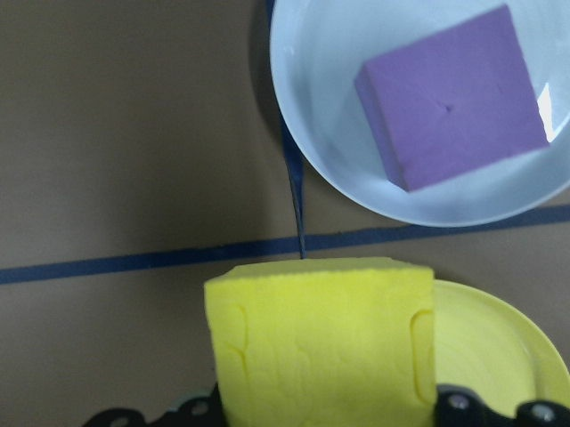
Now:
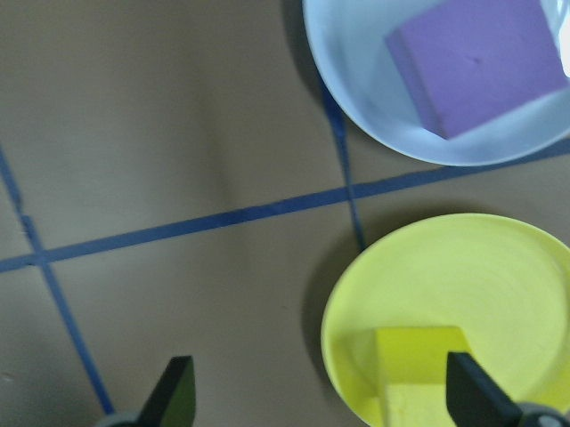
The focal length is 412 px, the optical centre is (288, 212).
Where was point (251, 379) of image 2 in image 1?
out of view
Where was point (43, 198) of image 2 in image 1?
out of view
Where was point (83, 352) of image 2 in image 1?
out of view
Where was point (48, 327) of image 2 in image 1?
out of view
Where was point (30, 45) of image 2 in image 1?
out of view
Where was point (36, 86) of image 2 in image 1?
out of view
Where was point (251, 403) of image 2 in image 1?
out of view
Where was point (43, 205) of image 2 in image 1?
out of view
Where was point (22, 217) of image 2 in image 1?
out of view
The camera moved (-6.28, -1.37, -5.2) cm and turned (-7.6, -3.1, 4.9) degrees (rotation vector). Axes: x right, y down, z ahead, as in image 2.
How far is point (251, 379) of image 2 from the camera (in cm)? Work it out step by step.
In image 1: out of view, so can't triangulate
Depth ≈ 36.0 cm
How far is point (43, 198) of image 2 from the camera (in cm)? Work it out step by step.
In image 1: out of view, so can't triangulate
Depth ≈ 32.9 cm
